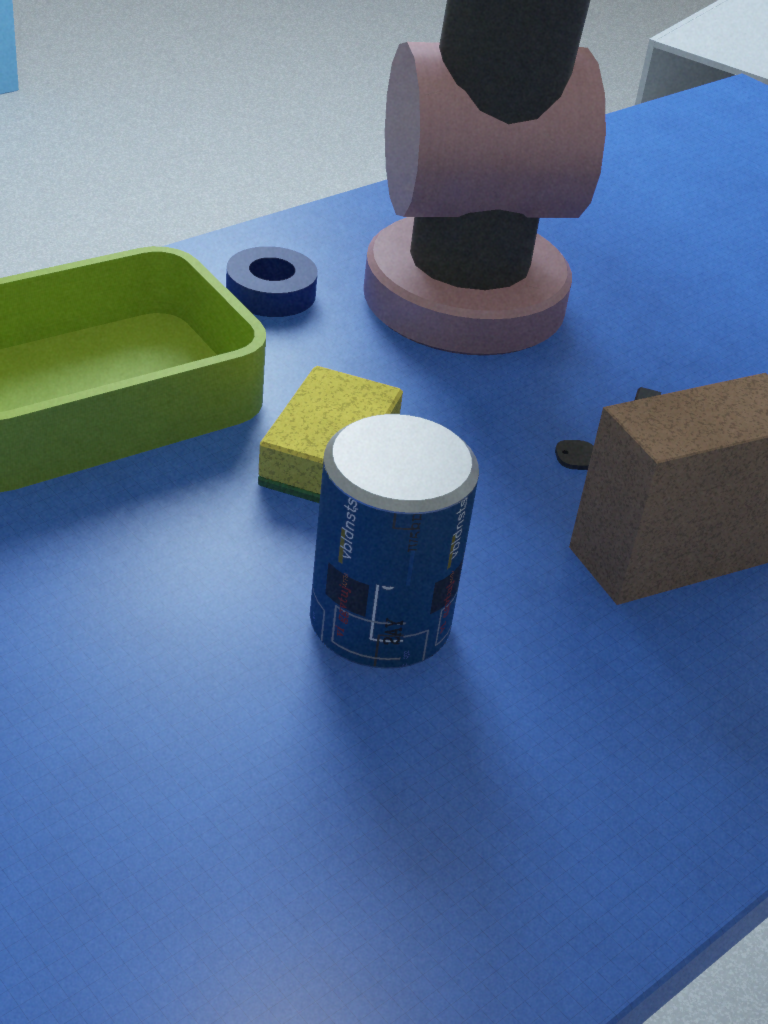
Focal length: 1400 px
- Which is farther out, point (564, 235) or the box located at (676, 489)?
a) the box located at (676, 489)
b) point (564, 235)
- b) point (564, 235)
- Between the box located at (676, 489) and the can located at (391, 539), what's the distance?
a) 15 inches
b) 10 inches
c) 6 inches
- c) 6 inches
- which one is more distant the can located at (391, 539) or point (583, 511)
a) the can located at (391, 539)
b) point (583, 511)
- b) point (583, 511)
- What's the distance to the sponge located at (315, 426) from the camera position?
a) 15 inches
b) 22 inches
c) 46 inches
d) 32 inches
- d) 32 inches
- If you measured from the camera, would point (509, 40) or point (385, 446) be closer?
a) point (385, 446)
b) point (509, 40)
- a) point (385, 446)
